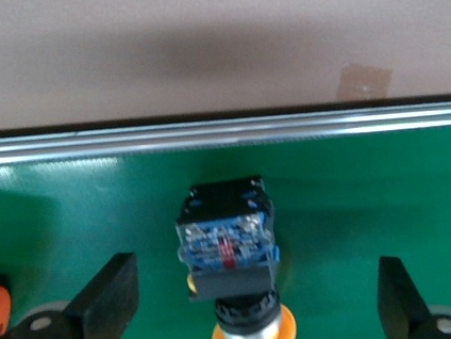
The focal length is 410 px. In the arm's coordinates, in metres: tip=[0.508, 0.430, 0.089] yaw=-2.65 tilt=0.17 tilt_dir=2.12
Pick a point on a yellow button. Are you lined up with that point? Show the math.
Yellow button: at (230, 269)
Where the gripper would land: (264, 230)
Offset right in the picture ≈ -0.017 m
Offset up in the picture ≈ -0.021 m
Picture right, in the arm's axes = (cos(yaw), sin(yaw)) = (cos(-2.65), sin(-2.65)) = (-0.882, -0.472)
Picture up, in the arm's axes = (-sin(yaw), cos(yaw)) = (0.472, -0.882)
Move = offset right × picture right + offset up × picture up = -0.017 × (-0.882, -0.472) + (-0.021) × (0.472, -0.882) = (0.005, 0.027) m
New position = tip + move = (0.508, 0.430) + (0.005, 0.027) = (0.513, 0.457) m
Distance to move = √(0.005² + 0.027²) = 0.027 m
Lined up (within 0.02 m)? 0.027 ≥ 0.02, so no
